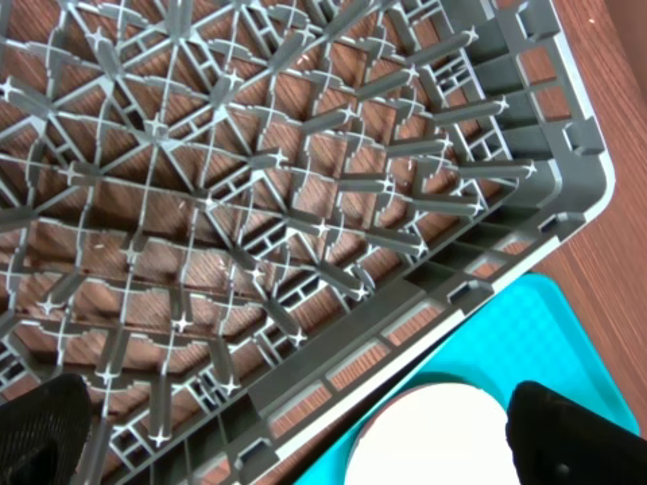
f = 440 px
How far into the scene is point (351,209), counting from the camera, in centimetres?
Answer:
37.4 centimetres
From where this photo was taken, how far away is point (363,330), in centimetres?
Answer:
34.9 centimetres
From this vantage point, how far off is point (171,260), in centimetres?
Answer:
33.2 centimetres
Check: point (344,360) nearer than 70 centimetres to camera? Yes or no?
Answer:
Yes
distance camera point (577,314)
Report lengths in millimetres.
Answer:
495 millimetres
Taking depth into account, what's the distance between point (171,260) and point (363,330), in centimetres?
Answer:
15.9 centimetres
